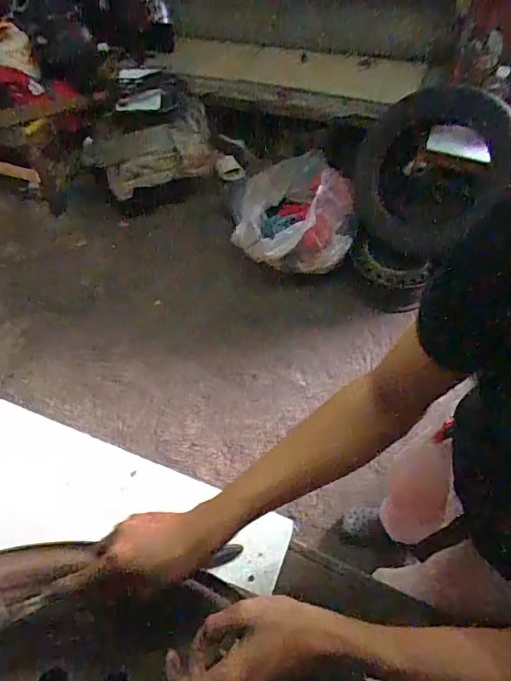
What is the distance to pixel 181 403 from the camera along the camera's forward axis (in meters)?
1.511

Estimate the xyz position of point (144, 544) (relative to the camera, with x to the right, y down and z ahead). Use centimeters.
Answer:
(-10.4, 19.2, 43.5)

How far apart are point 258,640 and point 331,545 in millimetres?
324

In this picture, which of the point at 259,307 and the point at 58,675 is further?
the point at 259,307

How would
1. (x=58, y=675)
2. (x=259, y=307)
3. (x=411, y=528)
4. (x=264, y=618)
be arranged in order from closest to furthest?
(x=264, y=618) < (x=58, y=675) < (x=411, y=528) < (x=259, y=307)

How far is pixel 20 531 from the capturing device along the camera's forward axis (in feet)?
2.207

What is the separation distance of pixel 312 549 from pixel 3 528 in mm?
449

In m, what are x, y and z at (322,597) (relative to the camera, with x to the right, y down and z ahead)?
(0.094, 0.359, 0.646)

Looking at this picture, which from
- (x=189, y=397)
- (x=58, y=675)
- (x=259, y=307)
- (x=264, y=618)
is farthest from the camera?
(x=259, y=307)

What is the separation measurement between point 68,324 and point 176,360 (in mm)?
371

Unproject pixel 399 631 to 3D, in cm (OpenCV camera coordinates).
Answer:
(12.4, 25.1, 40.0)

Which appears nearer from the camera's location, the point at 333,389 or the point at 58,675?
the point at 58,675

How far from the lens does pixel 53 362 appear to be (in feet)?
5.137

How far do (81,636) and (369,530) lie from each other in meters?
0.408

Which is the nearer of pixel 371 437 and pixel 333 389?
pixel 371 437

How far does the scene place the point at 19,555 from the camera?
1.516 ft

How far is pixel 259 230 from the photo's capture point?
1628mm

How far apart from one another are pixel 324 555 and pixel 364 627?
0.930 feet

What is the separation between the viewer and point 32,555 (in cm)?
46.7

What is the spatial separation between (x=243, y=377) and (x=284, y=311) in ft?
1.037

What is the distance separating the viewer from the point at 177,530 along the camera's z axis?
0.444 meters

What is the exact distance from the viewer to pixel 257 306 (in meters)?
1.698

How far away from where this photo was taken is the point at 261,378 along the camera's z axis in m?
1.614
